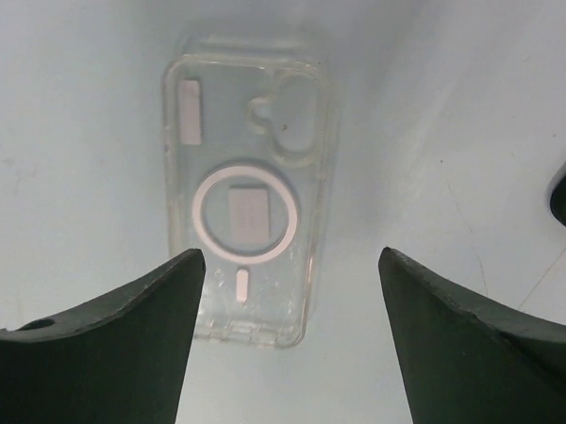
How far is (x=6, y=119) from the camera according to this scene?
7.41 inches

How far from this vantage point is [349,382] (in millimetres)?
228

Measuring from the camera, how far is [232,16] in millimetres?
162

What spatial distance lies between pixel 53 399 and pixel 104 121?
0.15 m

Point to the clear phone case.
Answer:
(244,213)

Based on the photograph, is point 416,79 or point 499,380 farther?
point 416,79

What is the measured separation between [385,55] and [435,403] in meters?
0.14

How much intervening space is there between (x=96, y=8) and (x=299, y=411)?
0.25m

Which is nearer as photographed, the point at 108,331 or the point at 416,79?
the point at 108,331

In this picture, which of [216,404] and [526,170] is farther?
[216,404]

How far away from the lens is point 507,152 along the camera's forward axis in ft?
0.56

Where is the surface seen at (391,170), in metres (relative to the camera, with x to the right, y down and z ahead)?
(0.053, -0.021, 0.179)

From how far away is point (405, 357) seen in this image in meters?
0.12

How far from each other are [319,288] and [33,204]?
16.3 cm

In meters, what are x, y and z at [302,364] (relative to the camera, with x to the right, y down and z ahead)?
(0.011, 0.093, 0.226)

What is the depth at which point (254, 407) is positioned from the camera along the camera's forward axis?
0.24 meters

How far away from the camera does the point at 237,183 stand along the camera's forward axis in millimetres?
189

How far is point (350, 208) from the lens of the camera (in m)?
0.19
